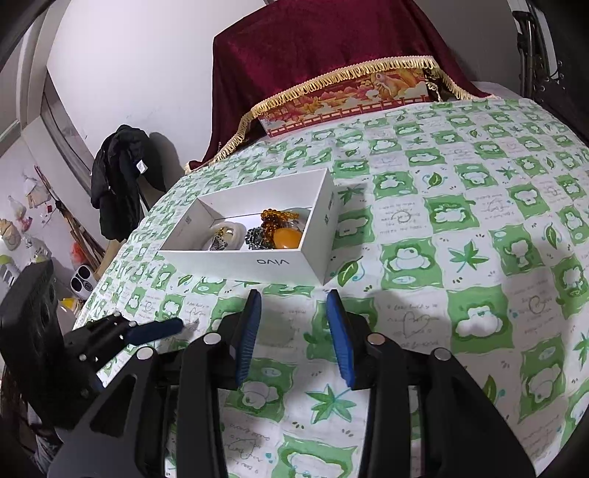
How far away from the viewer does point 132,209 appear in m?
0.904

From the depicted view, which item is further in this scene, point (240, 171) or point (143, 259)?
point (240, 171)

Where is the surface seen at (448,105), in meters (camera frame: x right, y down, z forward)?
(0.282, -0.245, 0.281)

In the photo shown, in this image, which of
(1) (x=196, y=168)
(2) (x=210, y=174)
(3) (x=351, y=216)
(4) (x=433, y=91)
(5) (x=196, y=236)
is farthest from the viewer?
(1) (x=196, y=168)

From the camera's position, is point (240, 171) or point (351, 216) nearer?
point (351, 216)

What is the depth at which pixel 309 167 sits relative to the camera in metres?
0.295

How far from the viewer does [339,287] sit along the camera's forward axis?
160 millimetres

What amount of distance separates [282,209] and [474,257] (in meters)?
0.197

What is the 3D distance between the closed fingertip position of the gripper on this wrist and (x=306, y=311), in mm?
33

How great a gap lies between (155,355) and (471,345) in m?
0.157

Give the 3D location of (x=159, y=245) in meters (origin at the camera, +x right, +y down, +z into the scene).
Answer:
(-0.228, 0.008, 0.343)

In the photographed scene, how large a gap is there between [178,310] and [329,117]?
47.2cm

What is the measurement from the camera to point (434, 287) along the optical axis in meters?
0.126

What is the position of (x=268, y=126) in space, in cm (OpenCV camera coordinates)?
(-6.1, -28.7, 51.6)

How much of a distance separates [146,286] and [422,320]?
0.329m

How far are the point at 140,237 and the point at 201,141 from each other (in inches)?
24.78

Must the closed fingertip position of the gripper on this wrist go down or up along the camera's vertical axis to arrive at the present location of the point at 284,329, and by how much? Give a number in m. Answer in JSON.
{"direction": "down", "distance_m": 0.027}

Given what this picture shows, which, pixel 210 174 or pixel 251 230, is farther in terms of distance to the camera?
pixel 210 174

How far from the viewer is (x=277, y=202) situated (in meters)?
0.246

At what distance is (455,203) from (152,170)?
47.07 inches

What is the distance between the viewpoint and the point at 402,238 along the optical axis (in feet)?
0.540

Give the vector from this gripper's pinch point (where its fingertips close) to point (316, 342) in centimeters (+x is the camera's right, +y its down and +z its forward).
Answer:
(1.5, 3.1, 0.9)

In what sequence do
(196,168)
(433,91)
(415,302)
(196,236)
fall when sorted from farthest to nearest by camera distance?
(196,168)
(433,91)
(196,236)
(415,302)

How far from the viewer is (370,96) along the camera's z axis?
37.8cm

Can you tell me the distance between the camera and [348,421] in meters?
0.094

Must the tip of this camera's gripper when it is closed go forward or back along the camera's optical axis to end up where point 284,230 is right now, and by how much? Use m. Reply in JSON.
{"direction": "forward", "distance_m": 0.065}

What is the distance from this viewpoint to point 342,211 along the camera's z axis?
215 mm
